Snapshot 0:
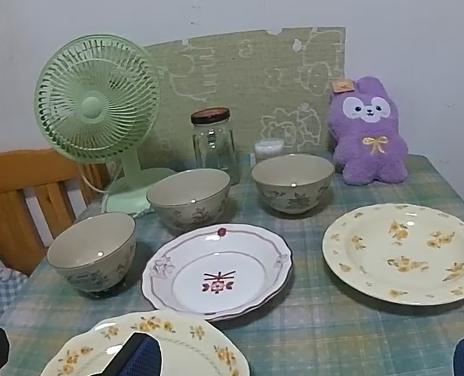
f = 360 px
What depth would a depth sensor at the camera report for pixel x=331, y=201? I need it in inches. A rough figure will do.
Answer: 22 inches
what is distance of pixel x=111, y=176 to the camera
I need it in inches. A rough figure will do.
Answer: 33 inches
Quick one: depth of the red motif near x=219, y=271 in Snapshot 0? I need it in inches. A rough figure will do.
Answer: 17 inches
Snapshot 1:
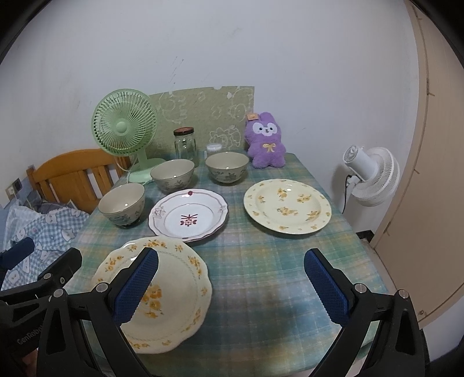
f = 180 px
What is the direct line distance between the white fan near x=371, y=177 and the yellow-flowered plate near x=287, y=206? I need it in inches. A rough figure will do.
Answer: 19 inches
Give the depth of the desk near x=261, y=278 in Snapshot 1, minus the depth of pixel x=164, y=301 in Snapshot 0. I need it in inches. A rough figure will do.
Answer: -4 inches
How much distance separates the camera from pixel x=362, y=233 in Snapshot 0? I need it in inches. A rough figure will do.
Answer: 17 inches
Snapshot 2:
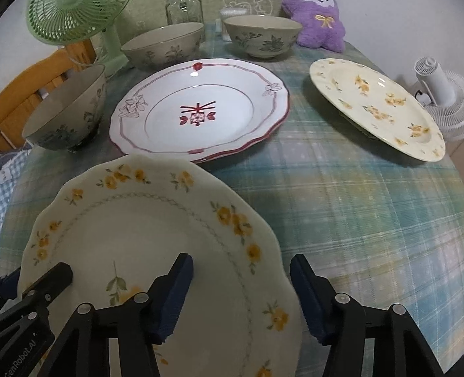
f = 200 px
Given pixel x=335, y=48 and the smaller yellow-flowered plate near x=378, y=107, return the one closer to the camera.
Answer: The smaller yellow-flowered plate near x=378, y=107
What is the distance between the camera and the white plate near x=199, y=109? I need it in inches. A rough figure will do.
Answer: 8 inches
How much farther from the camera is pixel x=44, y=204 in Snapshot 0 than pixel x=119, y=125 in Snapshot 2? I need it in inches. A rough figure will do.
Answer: 28 inches
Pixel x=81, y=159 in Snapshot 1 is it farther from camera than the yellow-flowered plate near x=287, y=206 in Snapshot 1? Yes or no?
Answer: Yes
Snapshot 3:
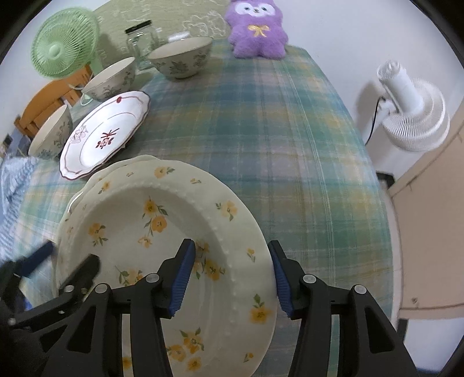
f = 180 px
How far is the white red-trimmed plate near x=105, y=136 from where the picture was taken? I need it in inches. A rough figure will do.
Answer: 9 inches
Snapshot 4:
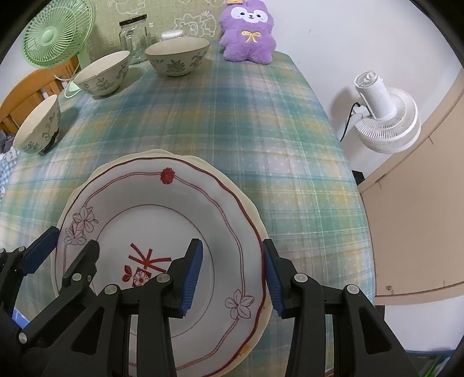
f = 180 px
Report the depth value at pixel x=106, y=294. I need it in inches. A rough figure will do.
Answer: 2 inches
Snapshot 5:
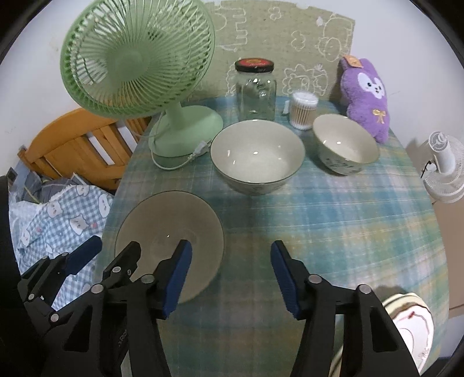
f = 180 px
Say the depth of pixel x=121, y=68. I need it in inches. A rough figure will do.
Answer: 5 inches
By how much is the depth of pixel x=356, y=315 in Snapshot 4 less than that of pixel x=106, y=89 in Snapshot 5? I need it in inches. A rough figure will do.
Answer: 4 inches
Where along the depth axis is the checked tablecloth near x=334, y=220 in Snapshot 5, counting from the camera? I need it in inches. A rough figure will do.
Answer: 9 inches
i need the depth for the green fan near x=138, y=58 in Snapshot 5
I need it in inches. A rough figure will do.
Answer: 5 inches
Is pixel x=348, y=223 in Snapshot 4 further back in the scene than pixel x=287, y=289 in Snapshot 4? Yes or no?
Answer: Yes
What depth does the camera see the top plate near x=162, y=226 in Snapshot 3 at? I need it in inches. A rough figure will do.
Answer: 5 inches
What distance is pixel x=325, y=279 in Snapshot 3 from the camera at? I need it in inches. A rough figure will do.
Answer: 5 inches
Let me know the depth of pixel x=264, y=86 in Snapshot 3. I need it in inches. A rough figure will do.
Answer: 10 inches
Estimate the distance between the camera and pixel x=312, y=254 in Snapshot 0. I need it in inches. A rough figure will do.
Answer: 17 inches
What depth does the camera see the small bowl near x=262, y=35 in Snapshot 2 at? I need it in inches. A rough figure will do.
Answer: 9 inches
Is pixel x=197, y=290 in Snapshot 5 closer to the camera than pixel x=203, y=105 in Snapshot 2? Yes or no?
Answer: Yes
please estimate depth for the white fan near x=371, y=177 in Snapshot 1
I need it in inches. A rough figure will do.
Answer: 23 inches
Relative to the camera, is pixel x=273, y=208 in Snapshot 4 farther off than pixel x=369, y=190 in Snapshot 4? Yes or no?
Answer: No
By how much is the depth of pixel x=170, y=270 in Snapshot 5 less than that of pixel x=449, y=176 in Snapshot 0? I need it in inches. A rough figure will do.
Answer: 25 inches
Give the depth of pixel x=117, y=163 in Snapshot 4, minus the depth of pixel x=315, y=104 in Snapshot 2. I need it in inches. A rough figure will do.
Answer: -3 inches
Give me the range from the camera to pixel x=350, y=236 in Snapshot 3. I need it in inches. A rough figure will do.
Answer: 6 inches
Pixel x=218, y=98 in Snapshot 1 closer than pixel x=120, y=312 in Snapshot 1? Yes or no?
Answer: No
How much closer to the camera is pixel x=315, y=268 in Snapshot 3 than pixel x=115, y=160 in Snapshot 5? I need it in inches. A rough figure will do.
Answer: 18 inches
